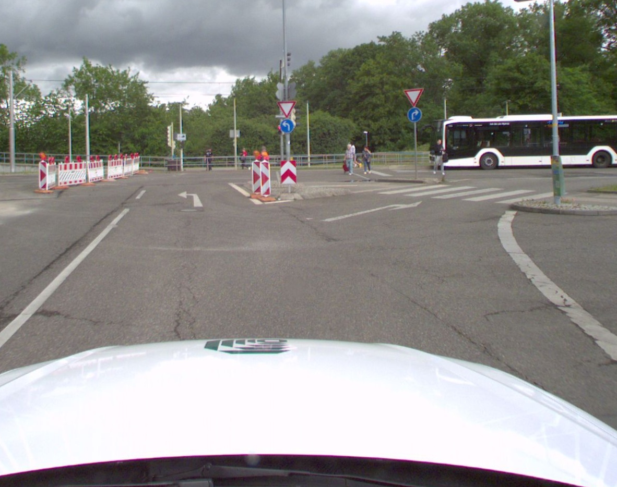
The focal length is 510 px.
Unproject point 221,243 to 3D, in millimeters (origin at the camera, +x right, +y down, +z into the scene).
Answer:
(-1488, -6, 8488)

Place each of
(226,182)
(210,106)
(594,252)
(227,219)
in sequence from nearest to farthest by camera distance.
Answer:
(594,252) < (227,219) < (226,182) < (210,106)

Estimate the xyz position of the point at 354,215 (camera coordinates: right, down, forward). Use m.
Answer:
(1.02, -0.70, 12.34)

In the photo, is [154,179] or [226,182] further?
[154,179]

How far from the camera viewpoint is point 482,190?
18374 mm

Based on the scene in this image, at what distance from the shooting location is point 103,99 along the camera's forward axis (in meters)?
51.4

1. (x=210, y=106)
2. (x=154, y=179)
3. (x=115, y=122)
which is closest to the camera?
(x=154, y=179)

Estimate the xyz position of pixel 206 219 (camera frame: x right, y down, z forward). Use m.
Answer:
(-2.35, -0.54, 11.45)

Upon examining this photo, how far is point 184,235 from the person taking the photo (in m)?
9.26

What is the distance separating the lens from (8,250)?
7520 millimetres

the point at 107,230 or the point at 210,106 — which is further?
the point at 210,106

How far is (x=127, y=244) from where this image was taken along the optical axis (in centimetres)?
819

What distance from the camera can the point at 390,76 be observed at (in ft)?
234

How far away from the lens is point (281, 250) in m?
7.97

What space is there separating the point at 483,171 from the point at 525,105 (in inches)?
1203

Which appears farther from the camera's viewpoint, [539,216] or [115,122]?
[115,122]

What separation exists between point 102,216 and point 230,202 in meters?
4.39

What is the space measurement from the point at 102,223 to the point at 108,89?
40672 mm

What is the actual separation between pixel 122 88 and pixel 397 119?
3838cm

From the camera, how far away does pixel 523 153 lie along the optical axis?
29594 millimetres

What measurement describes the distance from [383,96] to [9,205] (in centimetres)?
6196

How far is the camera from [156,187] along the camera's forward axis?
20603 mm

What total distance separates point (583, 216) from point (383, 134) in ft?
196
